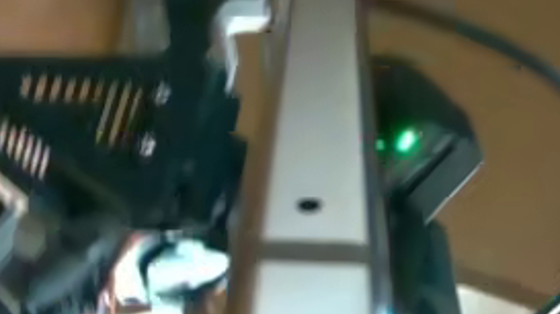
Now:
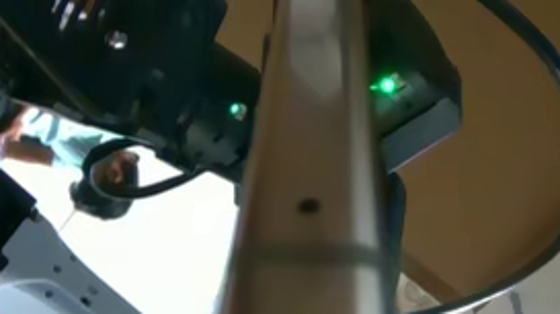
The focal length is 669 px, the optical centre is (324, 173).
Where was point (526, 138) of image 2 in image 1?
out of view
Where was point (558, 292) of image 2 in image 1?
out of view
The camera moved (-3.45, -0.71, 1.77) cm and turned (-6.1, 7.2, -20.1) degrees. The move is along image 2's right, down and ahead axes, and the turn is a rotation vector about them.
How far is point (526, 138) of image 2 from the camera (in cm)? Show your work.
Same point in image 1: out of view, so can't triangulate
Depth ≈ 89.5 cm
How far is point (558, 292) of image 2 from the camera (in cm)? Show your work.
Same point in image 1: out of view, so can't triangulate
Depth ≈ 281.9 cm
